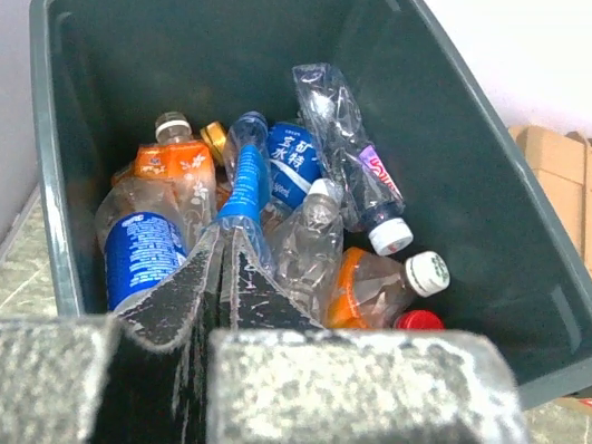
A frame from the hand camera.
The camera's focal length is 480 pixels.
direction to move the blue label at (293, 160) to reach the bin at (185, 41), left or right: left
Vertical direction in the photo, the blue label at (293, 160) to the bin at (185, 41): up.
